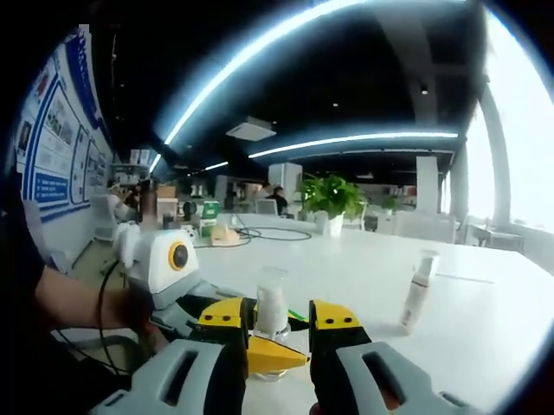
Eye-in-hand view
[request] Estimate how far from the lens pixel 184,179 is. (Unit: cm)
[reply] ~514.9 centimeters
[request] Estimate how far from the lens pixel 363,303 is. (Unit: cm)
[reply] ~28.8 centimeters
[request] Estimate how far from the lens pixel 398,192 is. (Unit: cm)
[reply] ~438.0 centimeters
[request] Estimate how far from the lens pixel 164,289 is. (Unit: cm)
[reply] ~12.6 centimeters
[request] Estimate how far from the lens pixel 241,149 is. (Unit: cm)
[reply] ~489.9 centimeters
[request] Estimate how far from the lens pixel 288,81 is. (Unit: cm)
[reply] ~225.1 centimeters
